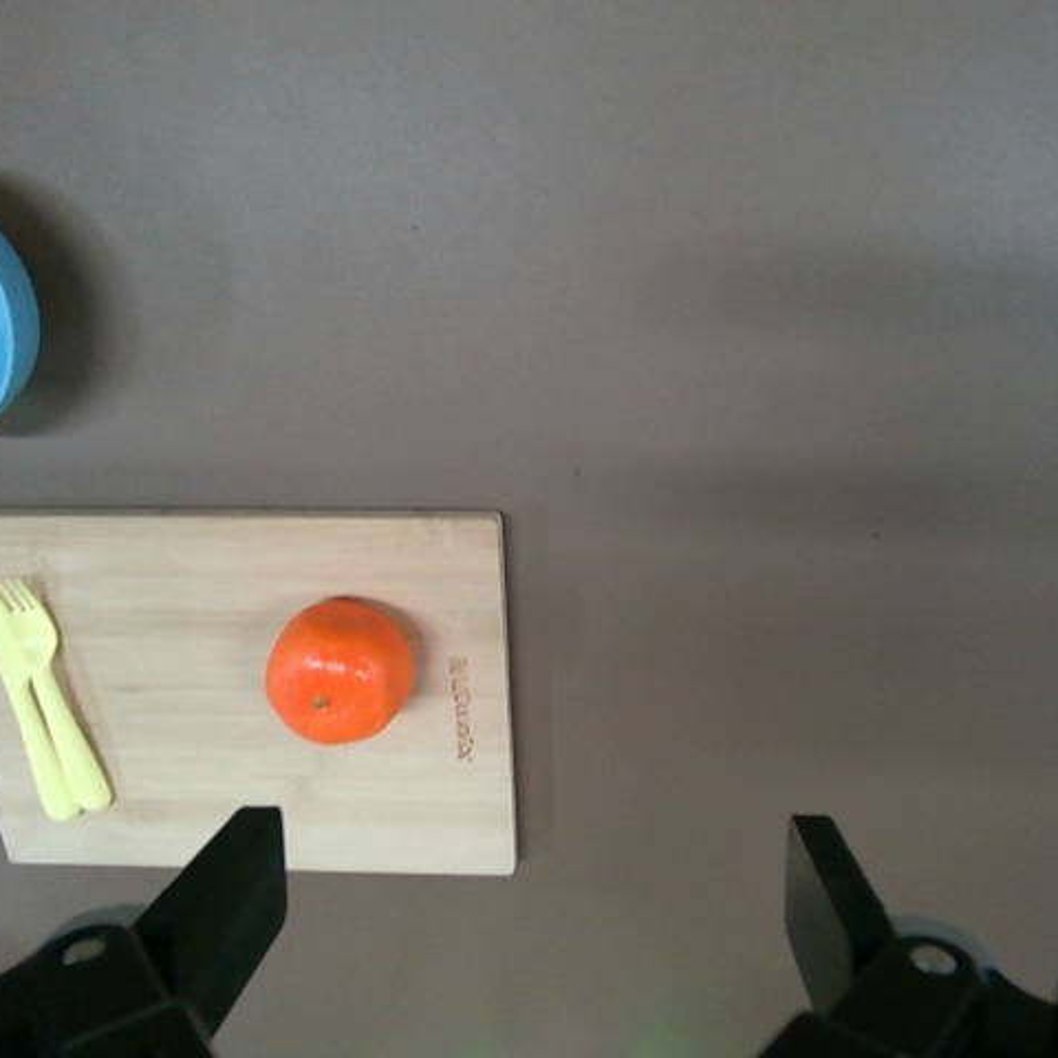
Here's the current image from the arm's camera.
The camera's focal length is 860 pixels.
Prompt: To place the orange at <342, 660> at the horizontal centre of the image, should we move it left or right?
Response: Right.

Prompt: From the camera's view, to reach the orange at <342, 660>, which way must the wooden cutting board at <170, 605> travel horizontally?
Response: Right.

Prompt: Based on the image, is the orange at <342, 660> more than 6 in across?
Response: No.

